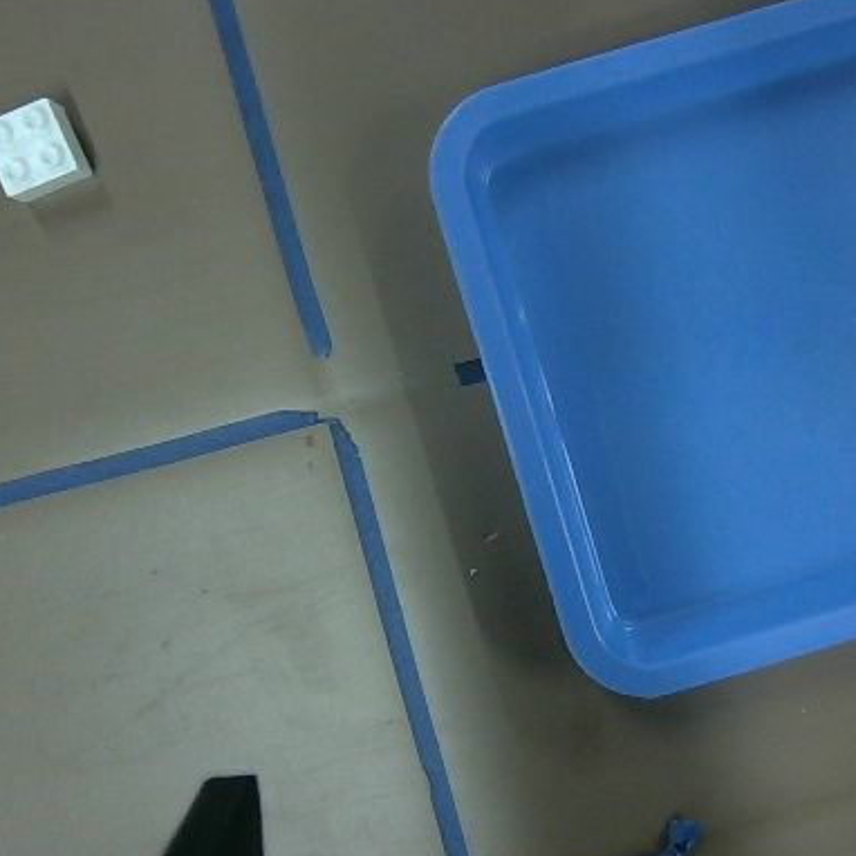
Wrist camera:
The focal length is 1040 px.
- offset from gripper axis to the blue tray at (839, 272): Right: 13.4 centimeters / up: 8.7 centimeters.
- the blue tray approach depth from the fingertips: 30.1 centimeters.
